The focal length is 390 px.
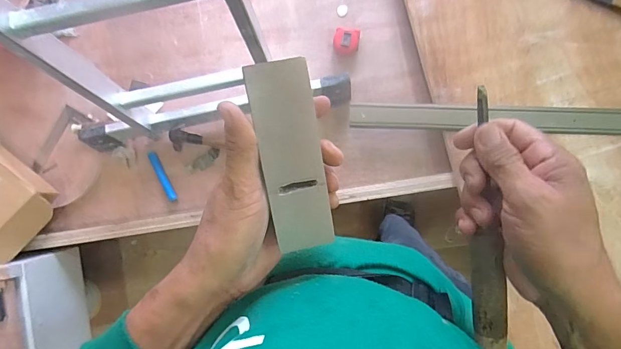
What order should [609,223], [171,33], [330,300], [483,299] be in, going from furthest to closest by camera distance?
[171,33]
[609,223]
[483,299]
[330,300]

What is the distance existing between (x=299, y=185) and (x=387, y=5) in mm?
844

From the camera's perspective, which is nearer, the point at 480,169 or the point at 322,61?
the point at 480,169

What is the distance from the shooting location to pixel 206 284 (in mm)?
283

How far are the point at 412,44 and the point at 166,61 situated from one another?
640 millimetres

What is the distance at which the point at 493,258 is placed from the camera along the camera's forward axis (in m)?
0.31

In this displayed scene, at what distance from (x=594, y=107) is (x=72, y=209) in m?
1.33

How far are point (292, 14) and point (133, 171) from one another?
1.926 ft

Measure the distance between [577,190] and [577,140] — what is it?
79.0cm

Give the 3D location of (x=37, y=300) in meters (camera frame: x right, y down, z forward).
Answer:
(-0.651, 0.300, 0.920)

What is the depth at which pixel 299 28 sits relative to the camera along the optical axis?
998mm

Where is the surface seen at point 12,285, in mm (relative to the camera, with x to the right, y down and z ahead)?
(-668, 249, 865)

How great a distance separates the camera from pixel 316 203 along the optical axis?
0.30m

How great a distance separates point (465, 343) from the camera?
282 mm

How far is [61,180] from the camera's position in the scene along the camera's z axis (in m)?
1.03

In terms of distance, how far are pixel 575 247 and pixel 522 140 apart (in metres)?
0.09

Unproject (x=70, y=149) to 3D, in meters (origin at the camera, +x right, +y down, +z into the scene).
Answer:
(-0.634, -0.067, 1.020)

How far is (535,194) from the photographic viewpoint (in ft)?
0.85

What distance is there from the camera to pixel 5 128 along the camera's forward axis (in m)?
1.04

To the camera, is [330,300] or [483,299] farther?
[483,299]

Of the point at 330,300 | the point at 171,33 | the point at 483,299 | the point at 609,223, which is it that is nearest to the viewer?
the point at 330,300

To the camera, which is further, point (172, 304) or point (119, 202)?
point (119, 202)

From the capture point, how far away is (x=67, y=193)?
1029 millimetres
